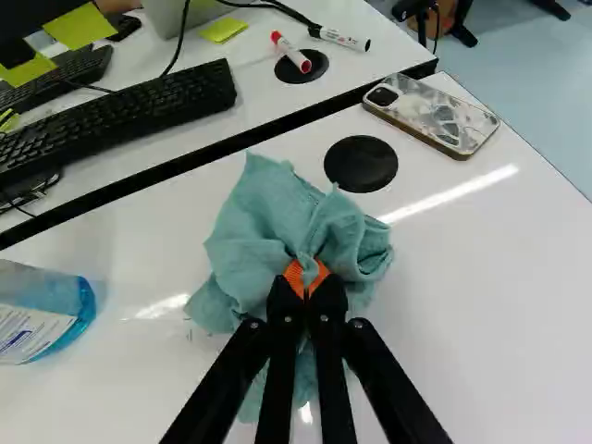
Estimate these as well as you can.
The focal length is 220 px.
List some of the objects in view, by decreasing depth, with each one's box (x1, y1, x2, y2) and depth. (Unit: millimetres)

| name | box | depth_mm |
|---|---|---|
| yellow sticky note | [199, 17, 248, 43] | 438 |
| black marker | [308, 27, 371, 52] | 374 |
| red marker | [271, 31, 312, 74] | 339 |
| black keyboard | [0, 59, 237, 188] | 318 |
| yellow sticky note | [43, 3, 117, 50] | 297 |
| marble phone case | [363, 73, 500, 160] | 269 |

